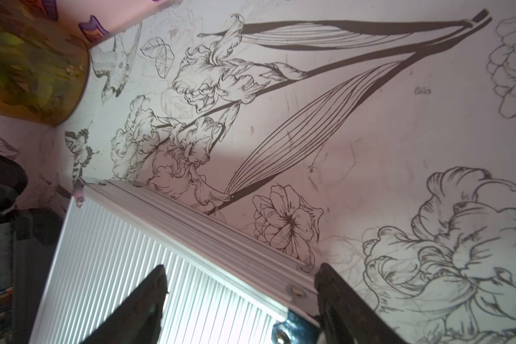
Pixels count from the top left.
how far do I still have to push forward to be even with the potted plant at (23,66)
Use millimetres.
roughly 218 millimetres
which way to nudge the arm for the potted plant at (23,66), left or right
left
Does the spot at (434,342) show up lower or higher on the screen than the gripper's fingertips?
lower
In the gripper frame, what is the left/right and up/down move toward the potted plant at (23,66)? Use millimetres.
284 millimetres left, 77 millimetres up
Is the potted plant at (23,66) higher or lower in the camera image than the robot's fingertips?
higher
